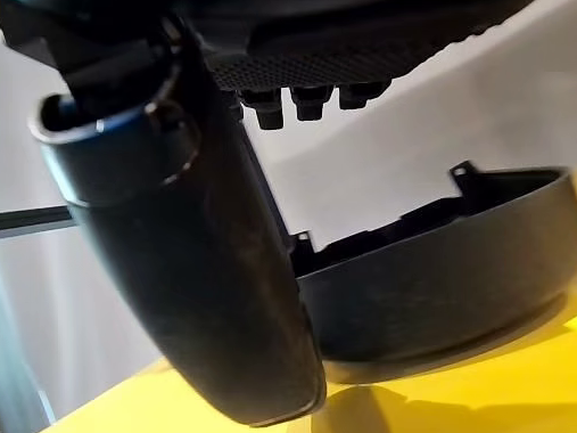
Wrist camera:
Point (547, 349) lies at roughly 10.5 centimeters from the camera.
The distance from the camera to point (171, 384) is 23.7 centimeters.
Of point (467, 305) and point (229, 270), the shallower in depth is point (229, 270).
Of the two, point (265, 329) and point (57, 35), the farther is point (265, 329).
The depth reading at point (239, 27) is 5.3 centimeters.
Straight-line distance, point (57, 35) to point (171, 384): 24.1 centimeters.
